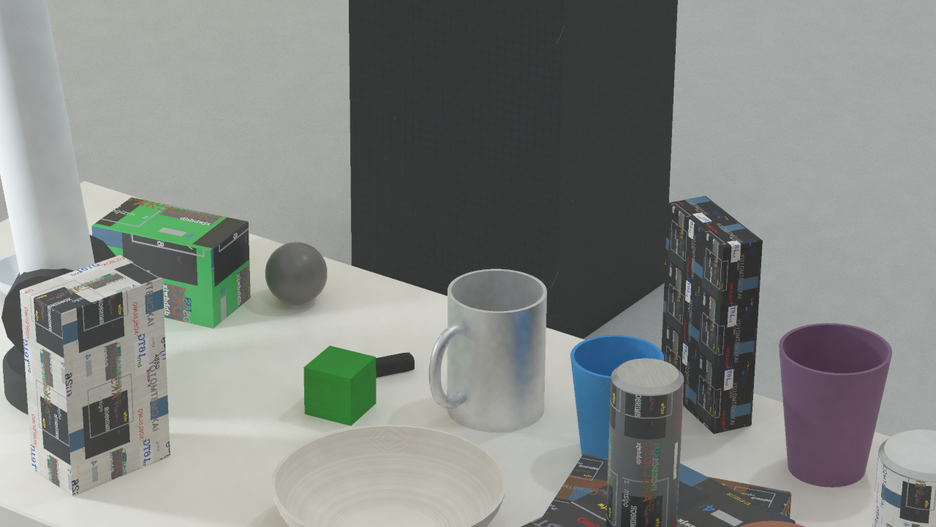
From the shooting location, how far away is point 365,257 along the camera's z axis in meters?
4.245

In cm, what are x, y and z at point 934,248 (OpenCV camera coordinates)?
(75.9, -2.4, 445.9)

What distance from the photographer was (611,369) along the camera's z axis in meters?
2.255

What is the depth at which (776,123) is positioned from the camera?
4927mm

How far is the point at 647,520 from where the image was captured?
6.629 ft

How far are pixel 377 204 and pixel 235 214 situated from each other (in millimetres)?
439

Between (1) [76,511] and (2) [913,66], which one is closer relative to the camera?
(1) [76,511]

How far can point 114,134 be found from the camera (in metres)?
4.856

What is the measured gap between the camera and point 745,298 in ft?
7.350

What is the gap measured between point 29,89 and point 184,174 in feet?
8.235

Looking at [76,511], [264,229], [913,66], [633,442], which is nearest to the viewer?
[633,442]

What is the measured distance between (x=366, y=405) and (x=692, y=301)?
0.944 feet

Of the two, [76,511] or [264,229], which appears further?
[264,229]

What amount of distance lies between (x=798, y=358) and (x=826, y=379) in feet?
0.249

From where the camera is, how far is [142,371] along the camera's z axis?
2.192 metres

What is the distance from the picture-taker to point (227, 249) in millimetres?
2445

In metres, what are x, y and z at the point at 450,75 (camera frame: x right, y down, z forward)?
(-0.026, -0.276, 4.017)
